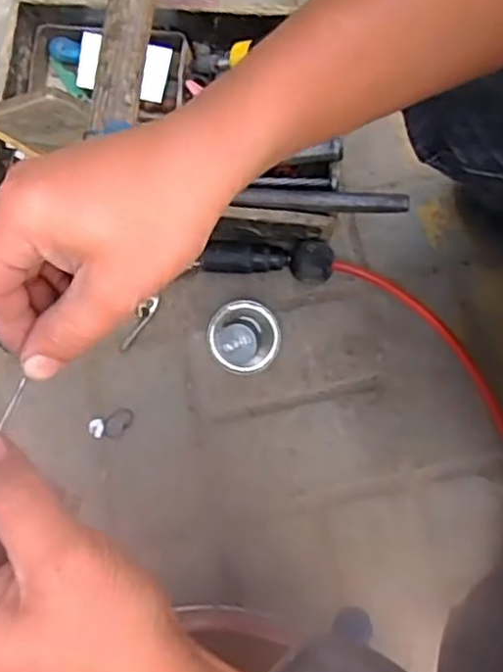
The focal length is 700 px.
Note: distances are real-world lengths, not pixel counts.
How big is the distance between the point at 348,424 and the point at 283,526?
4.70 inches

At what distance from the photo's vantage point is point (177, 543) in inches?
28.83

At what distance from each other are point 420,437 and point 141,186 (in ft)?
1.80

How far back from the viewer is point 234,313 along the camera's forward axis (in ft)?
2.15

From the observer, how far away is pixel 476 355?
2.389 feet

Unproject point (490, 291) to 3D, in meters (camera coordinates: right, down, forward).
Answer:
(0.249, -0.048, 0.731)

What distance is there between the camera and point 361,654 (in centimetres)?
46.5

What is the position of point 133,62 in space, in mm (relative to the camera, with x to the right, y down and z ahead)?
(-86, -199, 484)

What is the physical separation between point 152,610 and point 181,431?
476mm

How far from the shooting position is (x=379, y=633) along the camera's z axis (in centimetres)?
72.2

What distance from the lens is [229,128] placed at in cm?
25.7

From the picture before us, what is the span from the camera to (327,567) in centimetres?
72.9

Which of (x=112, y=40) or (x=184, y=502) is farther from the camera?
(x=184, y=502)

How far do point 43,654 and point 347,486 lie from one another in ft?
1.69

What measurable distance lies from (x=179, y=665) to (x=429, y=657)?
51.5cm

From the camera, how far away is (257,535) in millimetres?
733

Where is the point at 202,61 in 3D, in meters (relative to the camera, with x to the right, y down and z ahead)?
(-0.053, -0.293, 0.711)

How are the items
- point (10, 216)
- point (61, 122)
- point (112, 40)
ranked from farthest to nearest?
point (61, 122) > point (112, 40) > point (10, 216)

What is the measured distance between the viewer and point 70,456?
0.74 metres

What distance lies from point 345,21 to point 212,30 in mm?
495

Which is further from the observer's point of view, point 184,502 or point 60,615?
point 184,502

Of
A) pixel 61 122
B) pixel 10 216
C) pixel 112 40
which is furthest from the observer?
pixel 61 122

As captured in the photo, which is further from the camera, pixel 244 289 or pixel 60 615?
pixel 244 289
